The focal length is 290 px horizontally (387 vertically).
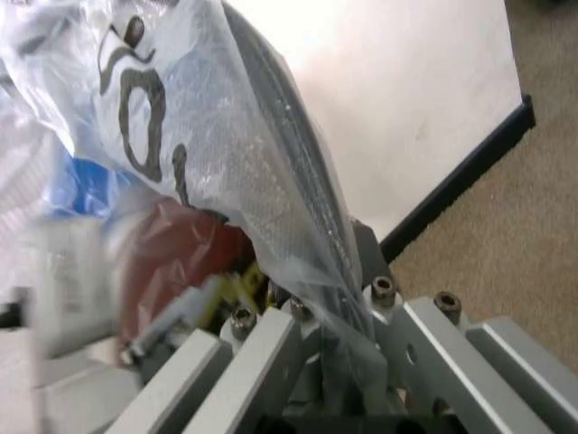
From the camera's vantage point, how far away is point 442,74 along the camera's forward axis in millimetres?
475

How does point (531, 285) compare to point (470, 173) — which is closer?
point (531, 285)

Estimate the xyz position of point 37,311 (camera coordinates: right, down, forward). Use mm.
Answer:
(-97, 27, 112)

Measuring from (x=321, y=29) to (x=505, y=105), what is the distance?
0.371 meters

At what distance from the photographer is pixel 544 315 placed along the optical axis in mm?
418

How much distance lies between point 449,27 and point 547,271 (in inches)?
12.43

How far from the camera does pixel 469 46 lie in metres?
0.465

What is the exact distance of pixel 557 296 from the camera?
1.367ft

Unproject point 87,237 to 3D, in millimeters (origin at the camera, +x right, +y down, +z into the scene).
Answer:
(-89, 6, 128)

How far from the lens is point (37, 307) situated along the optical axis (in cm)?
11.3

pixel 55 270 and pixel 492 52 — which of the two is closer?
pixel 55 270

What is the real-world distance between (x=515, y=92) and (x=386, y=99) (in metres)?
0.255

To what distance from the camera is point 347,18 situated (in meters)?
0.411

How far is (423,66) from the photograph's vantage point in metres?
0.462

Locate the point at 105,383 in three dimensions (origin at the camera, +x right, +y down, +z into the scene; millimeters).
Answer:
(-71, 48, 113)

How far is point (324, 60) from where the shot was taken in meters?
0.426

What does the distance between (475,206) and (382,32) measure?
314 millimetres

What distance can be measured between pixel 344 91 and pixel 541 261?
0.363 meters

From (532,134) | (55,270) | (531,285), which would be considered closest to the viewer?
(55,270)

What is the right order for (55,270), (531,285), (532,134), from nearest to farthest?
(55,270) → (531,285) → (532,134)

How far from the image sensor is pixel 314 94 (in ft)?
1.448

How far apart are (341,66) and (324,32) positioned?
1.82 inches

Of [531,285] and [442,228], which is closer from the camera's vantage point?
[531,285]
